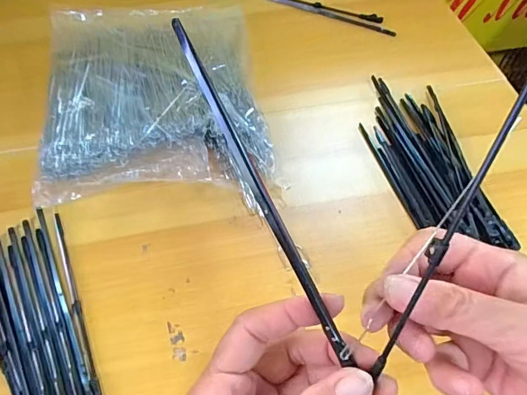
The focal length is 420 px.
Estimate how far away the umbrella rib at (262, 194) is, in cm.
18.4
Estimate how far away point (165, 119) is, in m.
0.416
